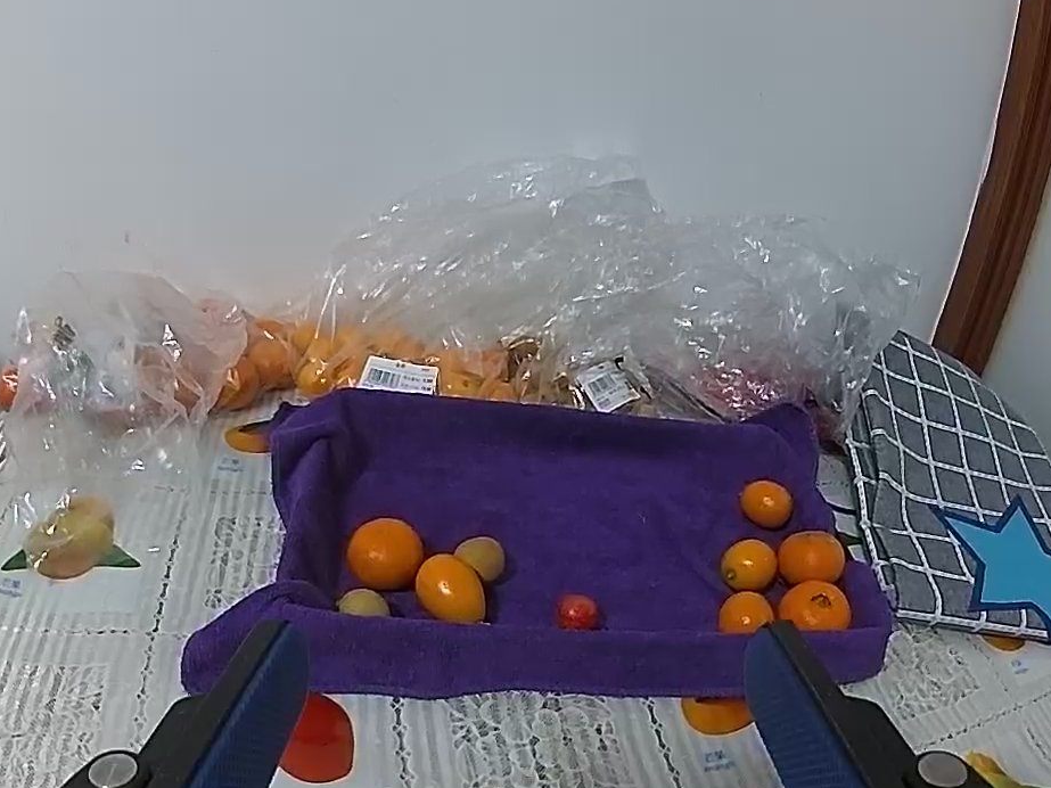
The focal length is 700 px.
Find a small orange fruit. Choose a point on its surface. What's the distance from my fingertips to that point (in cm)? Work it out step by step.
Where the fingertips would meet: at (526, 625), depth ≈ 13.1 cm
Small orange fruit: at (383, 550), depth ≈ 35.8 cm
Ahead = object depth − fingertip depth = 35.8 − 13.1 = 22.7 cm
Right of the fingertips ≈ -7.5 cm
Down from the fingertips ≈ 2.1 cm
Straight-line distance = √(ahead² + right² + down²) = √(22.7² + (-7.5)² + 2.1²) = 24.0 cm
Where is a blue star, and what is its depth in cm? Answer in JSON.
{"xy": [1016, 571], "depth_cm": 43.0}
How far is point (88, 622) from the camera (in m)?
0.31
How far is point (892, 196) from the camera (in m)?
0.64
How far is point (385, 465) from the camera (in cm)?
45.9
